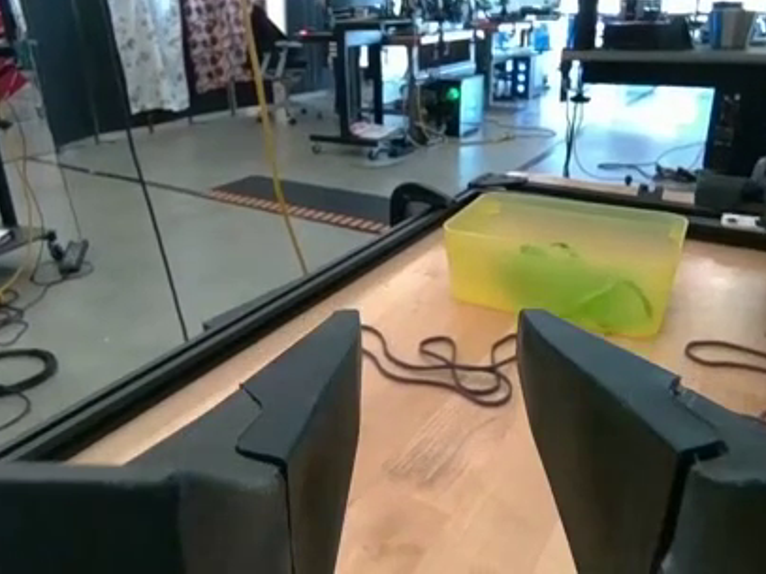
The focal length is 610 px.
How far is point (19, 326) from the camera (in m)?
2.256
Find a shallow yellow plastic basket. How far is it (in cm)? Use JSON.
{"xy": [573, 256], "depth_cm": 46.5}
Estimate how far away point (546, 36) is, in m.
5.280
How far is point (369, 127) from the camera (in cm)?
464.6
